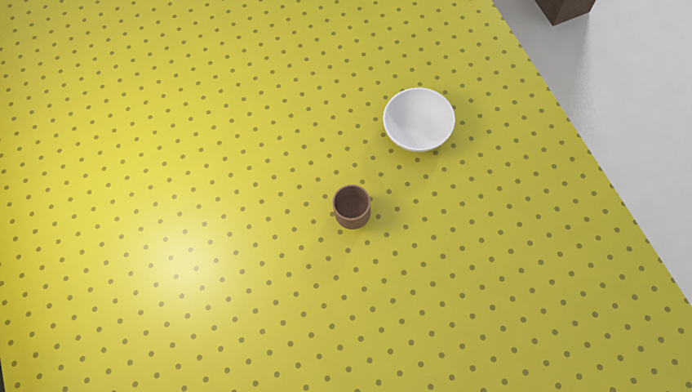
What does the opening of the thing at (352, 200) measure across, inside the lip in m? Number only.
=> 0.055
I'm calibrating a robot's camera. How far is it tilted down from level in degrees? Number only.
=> 68
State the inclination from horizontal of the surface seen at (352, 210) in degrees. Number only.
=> 0
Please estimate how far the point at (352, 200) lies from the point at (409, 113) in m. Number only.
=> 0.194
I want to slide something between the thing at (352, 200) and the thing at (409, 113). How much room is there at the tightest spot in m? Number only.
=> 0.102
